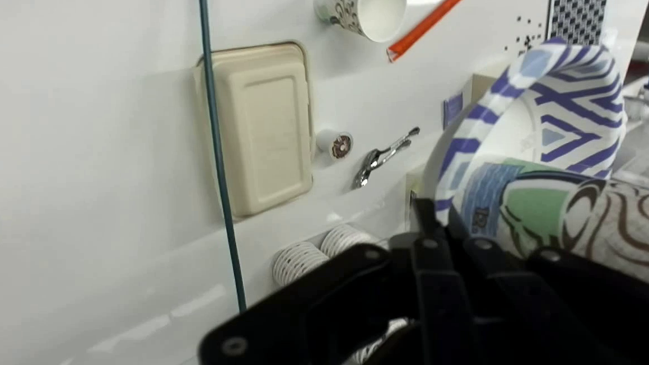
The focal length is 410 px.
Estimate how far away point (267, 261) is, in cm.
71.3
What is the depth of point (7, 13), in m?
0.381
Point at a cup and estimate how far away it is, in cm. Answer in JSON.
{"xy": [361, 5], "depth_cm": 53.0}
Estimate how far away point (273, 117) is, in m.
0.523
